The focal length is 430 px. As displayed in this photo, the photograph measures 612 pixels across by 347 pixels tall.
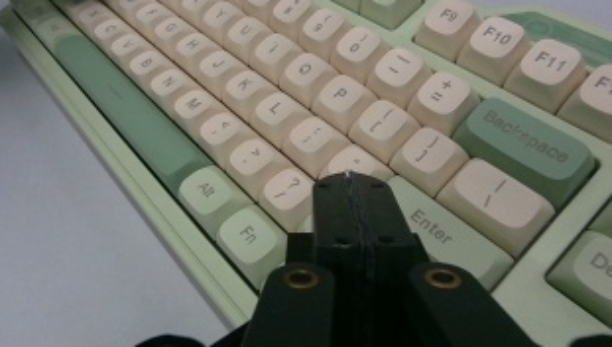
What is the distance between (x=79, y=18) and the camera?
213 mm

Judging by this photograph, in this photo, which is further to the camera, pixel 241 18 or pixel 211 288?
pixel 241 18

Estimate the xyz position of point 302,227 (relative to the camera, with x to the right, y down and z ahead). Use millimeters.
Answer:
(-1, 16, 127)

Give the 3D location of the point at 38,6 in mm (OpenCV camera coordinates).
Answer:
(-144, -89, 231)

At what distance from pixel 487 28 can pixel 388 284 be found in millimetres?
105

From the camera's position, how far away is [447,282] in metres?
0.069

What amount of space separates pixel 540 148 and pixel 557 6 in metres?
0.113

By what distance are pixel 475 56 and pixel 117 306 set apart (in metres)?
0.154

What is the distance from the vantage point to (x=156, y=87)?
172 millimetres

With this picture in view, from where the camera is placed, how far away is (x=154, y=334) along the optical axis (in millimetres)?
147

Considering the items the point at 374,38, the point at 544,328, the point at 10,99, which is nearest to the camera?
the point at 544,328

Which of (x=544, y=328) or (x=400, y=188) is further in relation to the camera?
(x=400, y=188)

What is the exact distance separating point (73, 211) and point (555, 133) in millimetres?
185

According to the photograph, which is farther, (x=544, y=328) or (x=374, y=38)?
(x=374, y=38)

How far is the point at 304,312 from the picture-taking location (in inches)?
2.43

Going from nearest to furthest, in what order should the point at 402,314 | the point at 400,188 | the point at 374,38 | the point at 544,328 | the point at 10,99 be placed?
the point at 402,314, the point at 544,328, the point at 400,188, the point at 374,38, the point at 10,99

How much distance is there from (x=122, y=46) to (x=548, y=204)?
0.180 metres

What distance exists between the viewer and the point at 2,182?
0.667 ft

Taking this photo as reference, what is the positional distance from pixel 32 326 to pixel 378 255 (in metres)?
0.148

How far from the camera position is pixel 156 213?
149mm

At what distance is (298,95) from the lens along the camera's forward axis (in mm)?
158

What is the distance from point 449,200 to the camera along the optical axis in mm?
122

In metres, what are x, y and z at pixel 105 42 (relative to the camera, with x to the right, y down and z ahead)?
(-0.092, -0.060, 0.198)
